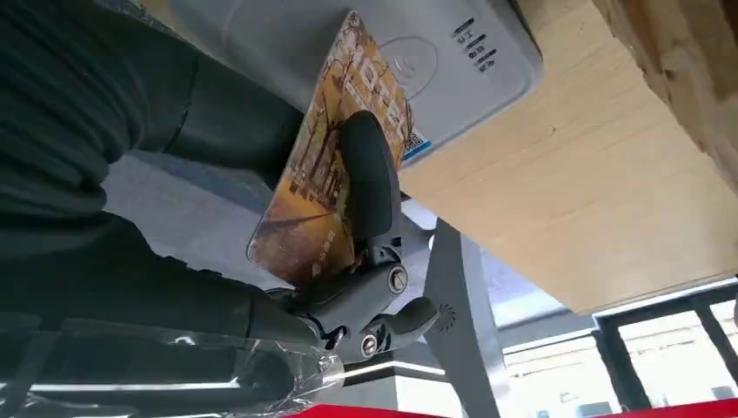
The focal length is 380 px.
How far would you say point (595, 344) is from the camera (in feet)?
9.73

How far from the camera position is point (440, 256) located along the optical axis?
134.8 cm

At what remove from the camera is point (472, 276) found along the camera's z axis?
1.29 meters

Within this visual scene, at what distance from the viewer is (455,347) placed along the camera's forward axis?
3.800 ft

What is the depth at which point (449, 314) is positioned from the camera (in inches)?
48.21

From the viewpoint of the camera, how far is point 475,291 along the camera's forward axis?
1.27m

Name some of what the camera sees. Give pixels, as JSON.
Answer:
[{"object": "orange-gold card", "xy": [326, 165]}, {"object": "white card sensor", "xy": [419, 68]}]
